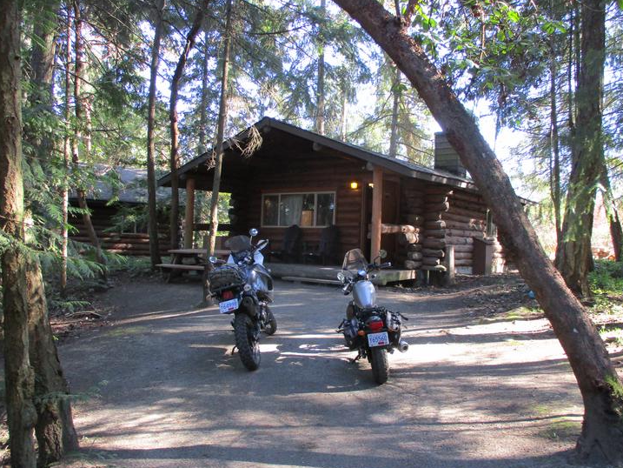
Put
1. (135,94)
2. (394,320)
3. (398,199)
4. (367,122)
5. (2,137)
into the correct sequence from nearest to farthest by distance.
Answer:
(2,137), (394,320), (135,94), (398,199), (367,122)

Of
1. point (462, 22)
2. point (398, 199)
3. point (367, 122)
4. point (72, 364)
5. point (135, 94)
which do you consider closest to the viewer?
point (72, 364)

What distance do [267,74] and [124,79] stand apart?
3490 millimetres

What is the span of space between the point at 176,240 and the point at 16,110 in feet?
40.5

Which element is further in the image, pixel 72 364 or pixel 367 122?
pixel 367 122

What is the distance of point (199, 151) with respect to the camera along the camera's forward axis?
58.1 ft

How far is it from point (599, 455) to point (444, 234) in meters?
10.7

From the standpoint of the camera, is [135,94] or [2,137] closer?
[2,137]

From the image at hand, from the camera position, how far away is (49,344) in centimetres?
347

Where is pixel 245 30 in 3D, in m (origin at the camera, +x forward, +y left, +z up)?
(10.97, 1.51, 4.65)

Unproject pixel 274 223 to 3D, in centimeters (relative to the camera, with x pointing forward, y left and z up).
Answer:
(1639, 128, 37)

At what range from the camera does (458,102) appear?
3.70m

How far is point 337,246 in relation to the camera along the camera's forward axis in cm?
1460

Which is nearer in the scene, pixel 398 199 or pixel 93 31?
pixel 93 31

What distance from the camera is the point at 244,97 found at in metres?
11.0

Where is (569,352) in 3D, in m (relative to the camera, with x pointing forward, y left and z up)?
(3.29, -1.79, -0.82)

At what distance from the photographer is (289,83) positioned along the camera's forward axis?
10762 mm

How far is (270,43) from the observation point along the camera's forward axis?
10548mm

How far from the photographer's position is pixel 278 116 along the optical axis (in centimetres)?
1319

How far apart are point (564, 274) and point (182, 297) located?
7776mm

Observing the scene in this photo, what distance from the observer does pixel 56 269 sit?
17.7ft

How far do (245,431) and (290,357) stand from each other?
6.44 feet

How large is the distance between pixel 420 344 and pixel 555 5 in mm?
5645
